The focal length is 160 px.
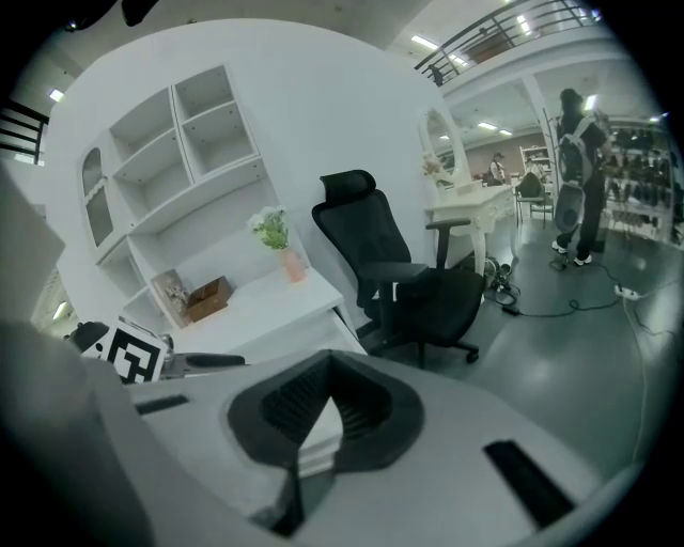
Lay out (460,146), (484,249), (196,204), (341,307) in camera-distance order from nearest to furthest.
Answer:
(341,307) → (196,204) → (484,249) → (460,146)

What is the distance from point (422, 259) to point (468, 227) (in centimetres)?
42.4

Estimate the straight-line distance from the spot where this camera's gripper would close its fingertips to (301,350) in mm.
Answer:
375

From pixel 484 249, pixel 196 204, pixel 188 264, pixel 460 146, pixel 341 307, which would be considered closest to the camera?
pixel 341 307

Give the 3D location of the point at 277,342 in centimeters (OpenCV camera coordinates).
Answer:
(-15.1, 18.4, 39.7)

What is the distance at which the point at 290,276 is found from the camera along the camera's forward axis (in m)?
0.575

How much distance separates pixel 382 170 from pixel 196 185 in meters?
1.014

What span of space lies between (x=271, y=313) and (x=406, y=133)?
1.437m

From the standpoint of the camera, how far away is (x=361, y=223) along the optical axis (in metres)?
0.838

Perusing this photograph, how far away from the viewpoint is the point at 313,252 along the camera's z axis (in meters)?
0.906

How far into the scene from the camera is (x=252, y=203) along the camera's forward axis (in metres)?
0.752

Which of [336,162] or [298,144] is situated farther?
[336,162]

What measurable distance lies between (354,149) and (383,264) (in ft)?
2.602

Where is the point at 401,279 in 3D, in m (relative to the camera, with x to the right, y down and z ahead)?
(0.171, 0.016, 0.397)

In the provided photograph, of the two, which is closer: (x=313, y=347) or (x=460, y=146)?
(x=313, y=347)

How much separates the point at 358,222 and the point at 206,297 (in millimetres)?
834

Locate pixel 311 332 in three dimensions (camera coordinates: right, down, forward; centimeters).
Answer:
(-6.4, 16.5, 42.9)

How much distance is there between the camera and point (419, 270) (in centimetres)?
38.0

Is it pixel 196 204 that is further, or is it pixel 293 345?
pixel 196 204

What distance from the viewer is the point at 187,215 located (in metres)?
0.643

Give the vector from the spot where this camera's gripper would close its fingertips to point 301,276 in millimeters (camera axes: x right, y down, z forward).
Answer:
(-111, -42, 469)

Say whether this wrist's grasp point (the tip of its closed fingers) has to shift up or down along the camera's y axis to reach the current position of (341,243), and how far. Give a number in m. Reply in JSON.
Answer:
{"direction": "up", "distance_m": 0.199}

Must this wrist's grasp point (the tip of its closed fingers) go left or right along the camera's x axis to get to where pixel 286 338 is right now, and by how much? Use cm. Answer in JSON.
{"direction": "left", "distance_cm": 12.0}

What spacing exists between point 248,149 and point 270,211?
0.519 meters

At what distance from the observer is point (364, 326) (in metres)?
1.144

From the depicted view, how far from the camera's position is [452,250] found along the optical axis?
1301 mm

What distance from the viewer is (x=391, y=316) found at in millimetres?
605
